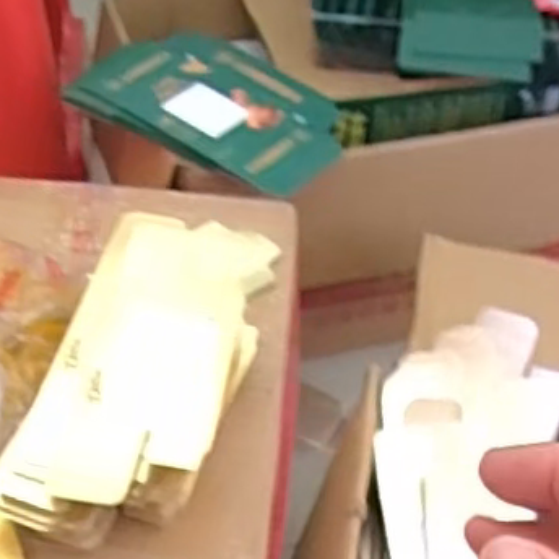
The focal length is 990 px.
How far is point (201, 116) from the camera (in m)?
0.835
